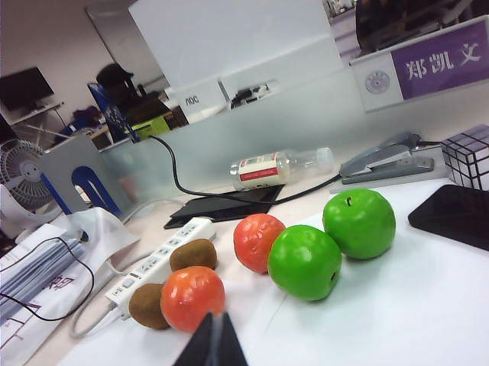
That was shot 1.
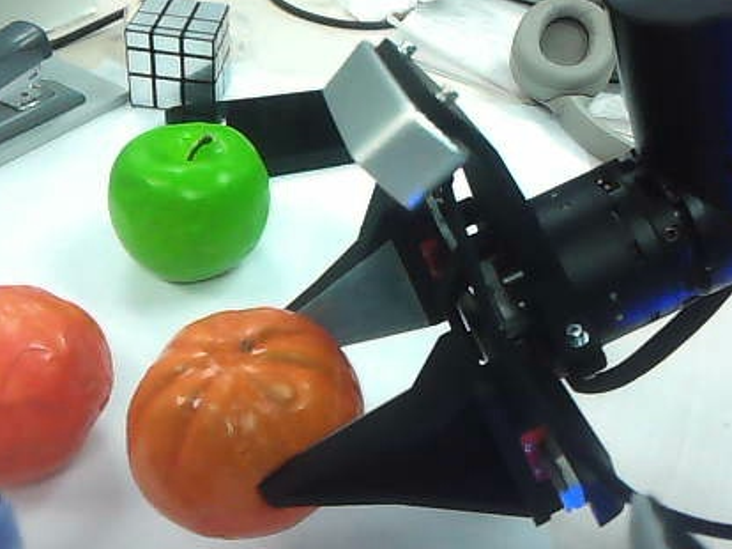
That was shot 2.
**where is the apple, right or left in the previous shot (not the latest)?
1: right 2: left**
1

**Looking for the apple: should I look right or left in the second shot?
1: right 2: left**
2

